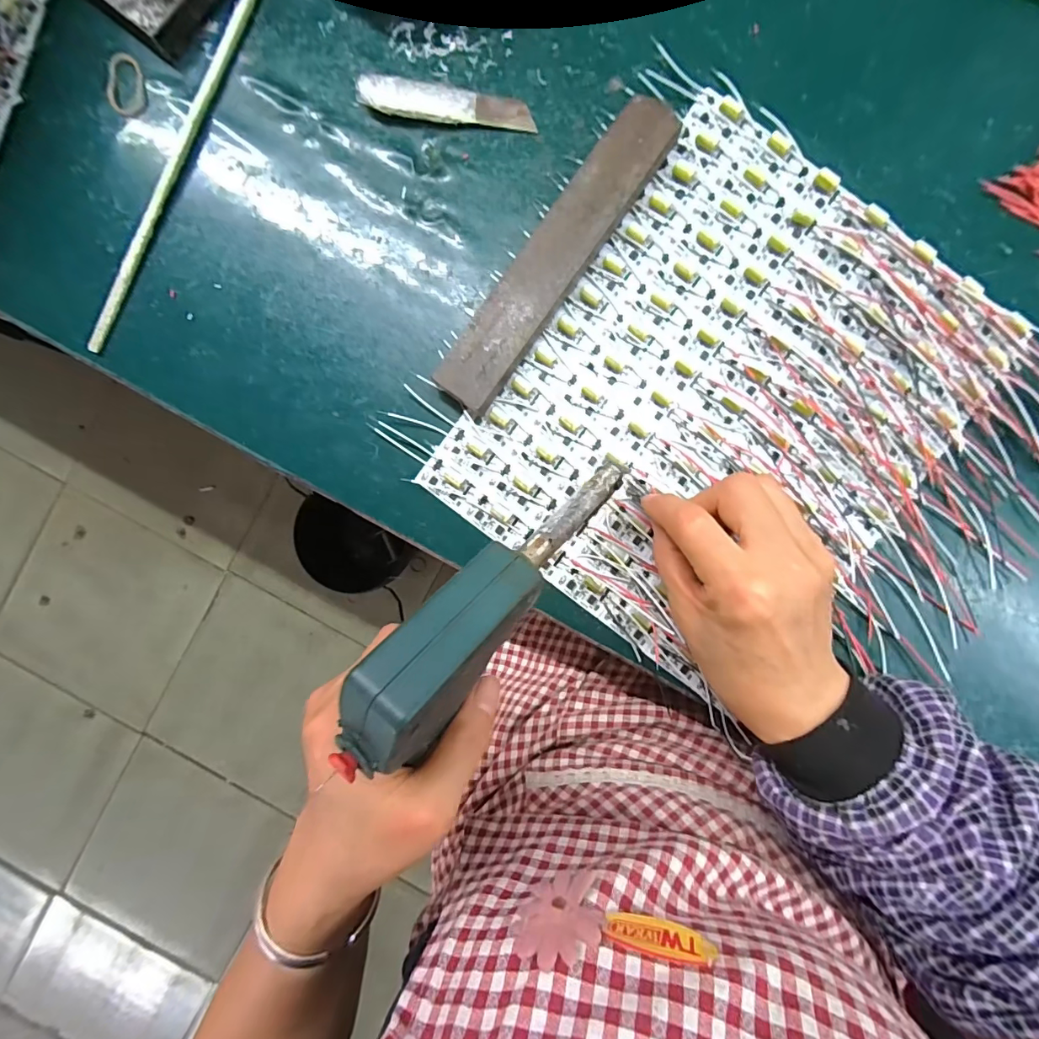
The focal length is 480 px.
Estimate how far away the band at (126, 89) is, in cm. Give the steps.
Endpoints: (127, 53), (127, 118)
Physical size ≈ 3.9 cm
Apparent size = 118 − 53 = 65 px
Distance from the camera = focal length × physical size ÷ apparent size = 480 × 3.9 ÷ 65 = 28.8 cm
